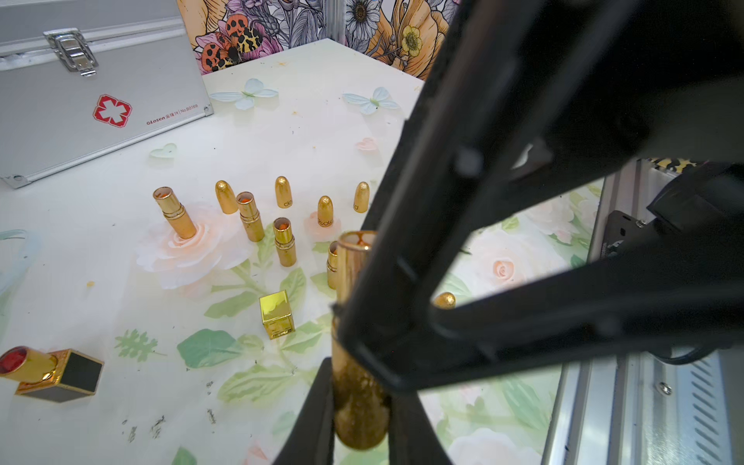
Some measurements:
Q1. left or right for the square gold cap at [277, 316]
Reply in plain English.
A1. Relative to my fingers, the square gold cap at [277, 316] is on my left.

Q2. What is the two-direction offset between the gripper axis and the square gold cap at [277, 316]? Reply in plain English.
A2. To line the gripper up with the square gold cap at [277, 316] in its own frame, it should move 7.3cm to the left and 7.5cm down.

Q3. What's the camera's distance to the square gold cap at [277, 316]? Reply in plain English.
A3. From the viewpoint of this photo, the square gold cap at [277, 316] is 21.9cm away.

